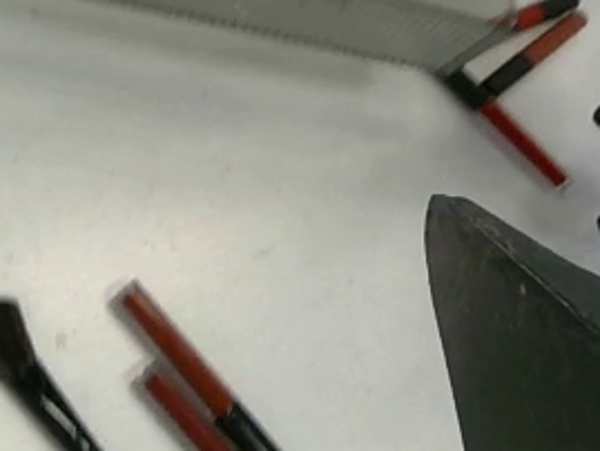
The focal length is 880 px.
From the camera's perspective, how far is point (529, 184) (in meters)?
0.502

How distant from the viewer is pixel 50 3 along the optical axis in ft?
1.305

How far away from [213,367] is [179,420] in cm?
3.1

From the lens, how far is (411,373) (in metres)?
0.432

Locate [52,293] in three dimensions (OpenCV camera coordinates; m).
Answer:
(-0.103, 0.028, 0.362)

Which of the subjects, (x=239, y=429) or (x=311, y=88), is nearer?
(x=239, y=429)

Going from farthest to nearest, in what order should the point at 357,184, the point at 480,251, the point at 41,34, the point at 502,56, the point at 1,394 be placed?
the point at 502,56
the point at 357,184
the point at 41,34
the point at 1,394
the point at 480,251

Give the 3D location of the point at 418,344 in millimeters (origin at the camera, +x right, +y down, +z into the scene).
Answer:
(56, 56, 438)

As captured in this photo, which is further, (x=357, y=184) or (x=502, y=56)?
(x=502, y=56)

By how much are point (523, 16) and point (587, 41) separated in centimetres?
5.6

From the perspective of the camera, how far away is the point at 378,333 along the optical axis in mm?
429

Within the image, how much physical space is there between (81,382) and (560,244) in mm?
275

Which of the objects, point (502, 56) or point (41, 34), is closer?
point (41, 34)

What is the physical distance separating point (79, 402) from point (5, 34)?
0.166 meters

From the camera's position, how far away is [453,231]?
0.137 meters

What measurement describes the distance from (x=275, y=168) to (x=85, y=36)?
0.365 feet

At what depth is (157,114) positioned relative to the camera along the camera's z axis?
0.408 metres

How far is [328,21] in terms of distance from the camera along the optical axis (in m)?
0.373

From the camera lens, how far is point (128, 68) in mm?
408

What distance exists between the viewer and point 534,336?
0.343 ft

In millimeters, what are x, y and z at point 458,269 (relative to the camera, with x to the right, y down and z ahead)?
(23, 6, 135)

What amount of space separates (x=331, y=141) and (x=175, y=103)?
3.34 inches

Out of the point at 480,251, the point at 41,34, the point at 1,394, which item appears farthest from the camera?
the point at 41,34
